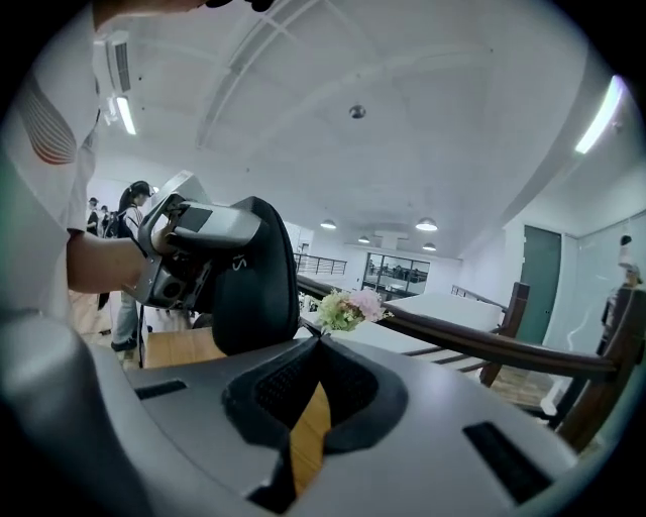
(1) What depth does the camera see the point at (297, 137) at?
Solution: About 8.6 ft.
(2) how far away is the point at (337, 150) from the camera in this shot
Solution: Estimated at 9.3 ft.
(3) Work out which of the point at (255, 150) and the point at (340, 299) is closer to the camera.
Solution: I'd say the point at (340, 299).
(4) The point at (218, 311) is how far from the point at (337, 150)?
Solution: Somewhere around 12.1 ft.
